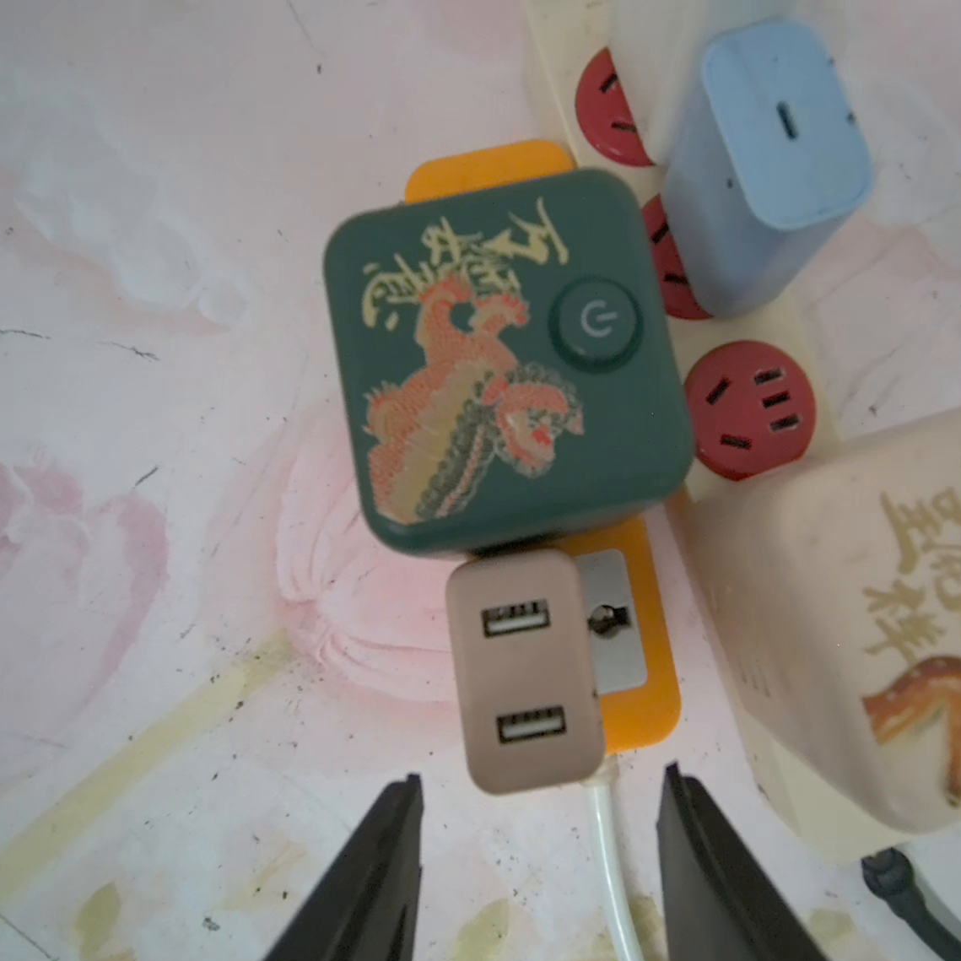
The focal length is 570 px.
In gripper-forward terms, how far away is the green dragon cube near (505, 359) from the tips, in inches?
1.0 inches.

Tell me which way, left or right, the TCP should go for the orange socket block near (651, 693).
Right.

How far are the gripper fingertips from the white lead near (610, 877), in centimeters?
9.6 centimeters.

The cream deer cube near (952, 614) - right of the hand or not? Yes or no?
Yes.

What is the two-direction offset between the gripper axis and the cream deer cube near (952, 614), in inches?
2.5 inches right and 1.3 inches up.

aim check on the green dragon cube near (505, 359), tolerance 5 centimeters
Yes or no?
No.

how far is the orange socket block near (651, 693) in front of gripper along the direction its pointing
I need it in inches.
1.8 inches.

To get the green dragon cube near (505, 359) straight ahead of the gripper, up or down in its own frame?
Up.

